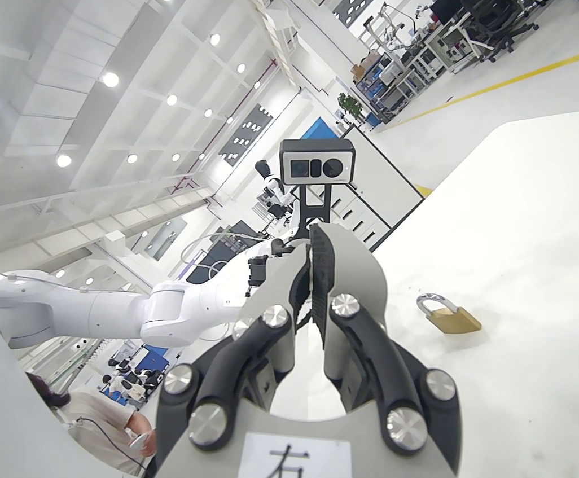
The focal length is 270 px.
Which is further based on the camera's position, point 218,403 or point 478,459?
point 478,459

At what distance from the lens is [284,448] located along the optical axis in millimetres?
62

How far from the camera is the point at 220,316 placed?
479 mm

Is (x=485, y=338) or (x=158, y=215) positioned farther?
(x=158, y=215)

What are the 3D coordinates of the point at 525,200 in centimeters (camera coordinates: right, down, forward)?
(30.4, -5.1, 32.4)

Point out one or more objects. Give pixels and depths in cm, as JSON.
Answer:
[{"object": "white table", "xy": [552, 212], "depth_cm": 27.9}]

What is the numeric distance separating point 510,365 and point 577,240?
0.140 meters

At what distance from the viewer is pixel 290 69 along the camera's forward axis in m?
6.411

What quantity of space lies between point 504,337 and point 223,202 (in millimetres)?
7168

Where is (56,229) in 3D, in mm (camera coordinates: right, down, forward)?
(-4258, -187, 4860)

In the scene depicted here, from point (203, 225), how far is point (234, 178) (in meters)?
1.460

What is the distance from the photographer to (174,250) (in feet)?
22.408

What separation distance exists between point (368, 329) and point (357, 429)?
0.106 feet

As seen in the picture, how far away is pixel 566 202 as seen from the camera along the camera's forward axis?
0.272 metres

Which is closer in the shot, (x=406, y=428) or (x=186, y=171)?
(x=406, y=428)

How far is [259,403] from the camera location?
8.9 cm

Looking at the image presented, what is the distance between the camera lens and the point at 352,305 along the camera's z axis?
0.097 meters

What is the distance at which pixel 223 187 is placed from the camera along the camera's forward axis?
707.4 centimetres
